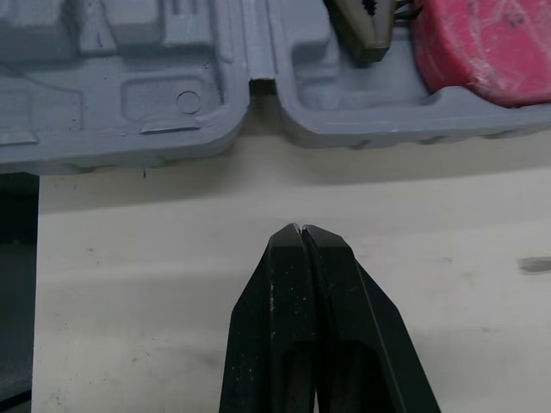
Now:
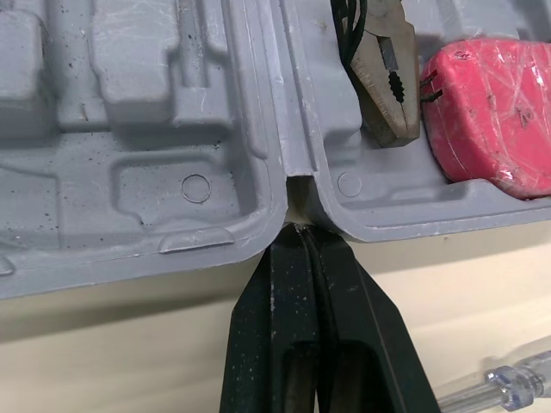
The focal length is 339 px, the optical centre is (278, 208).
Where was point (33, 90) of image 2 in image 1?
moved
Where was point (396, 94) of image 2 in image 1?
moved
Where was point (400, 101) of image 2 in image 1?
moved
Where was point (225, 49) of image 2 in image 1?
out of view
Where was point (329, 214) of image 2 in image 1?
moved
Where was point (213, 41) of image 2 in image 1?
out of view
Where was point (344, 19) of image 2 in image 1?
out of view
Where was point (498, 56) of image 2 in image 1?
out of view
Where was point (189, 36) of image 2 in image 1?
out of view
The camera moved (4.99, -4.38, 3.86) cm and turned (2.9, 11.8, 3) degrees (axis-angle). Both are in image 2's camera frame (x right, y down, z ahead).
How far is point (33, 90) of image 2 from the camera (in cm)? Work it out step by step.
Match in image 1: it moved, so can't triangulate
Estimated depth ≈ 7.3 cm
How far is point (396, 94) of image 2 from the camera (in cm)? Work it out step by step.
Match in image 1: it moved, so can't triangulate
Estimated depth ≈ 10.2 cm
